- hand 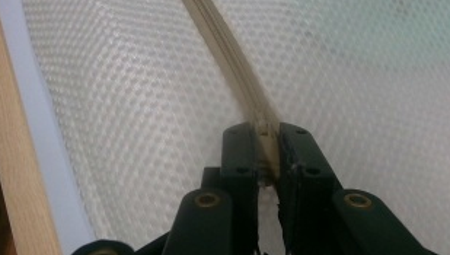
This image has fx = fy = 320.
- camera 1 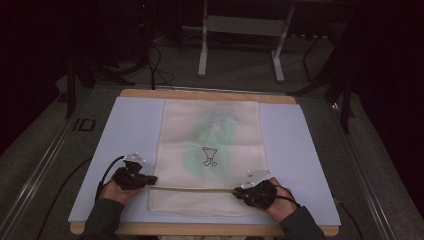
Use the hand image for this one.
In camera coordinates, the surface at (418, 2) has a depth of 15 cm.
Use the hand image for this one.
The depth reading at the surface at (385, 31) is 15 cm.
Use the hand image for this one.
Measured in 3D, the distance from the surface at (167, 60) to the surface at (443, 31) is 13 cm.
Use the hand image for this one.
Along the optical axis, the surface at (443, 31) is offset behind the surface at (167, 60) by 3 cm.
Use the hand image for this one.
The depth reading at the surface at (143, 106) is 11 cm.
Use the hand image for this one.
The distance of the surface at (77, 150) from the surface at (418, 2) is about 17 cm.
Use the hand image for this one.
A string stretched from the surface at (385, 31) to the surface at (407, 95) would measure 3 cm.
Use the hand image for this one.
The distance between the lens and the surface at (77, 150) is 12 cm.
